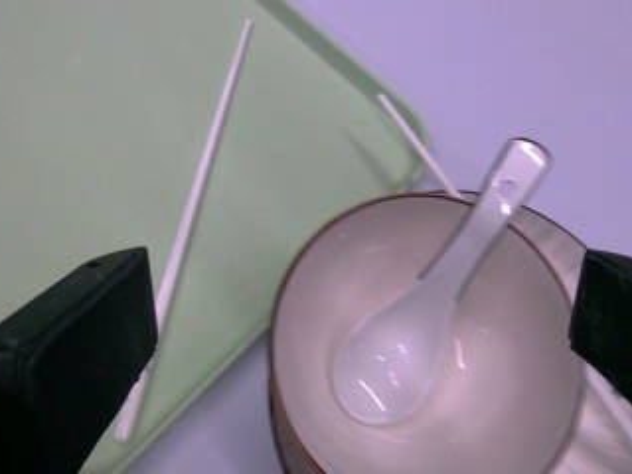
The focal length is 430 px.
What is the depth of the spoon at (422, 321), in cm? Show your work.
Real size ≈ 13.4 cm
Opposite edges: (350, 415), (550, 158)
Size in the image = √((550 − 350)² + (415 − 158)²) = 326 px
Distance = focal length × real size ÷ size in the image = 430 × 13.4 ÷ 326 = 17.7 cm
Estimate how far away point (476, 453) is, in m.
0.17
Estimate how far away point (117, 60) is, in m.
0.26
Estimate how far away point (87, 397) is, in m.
0.07
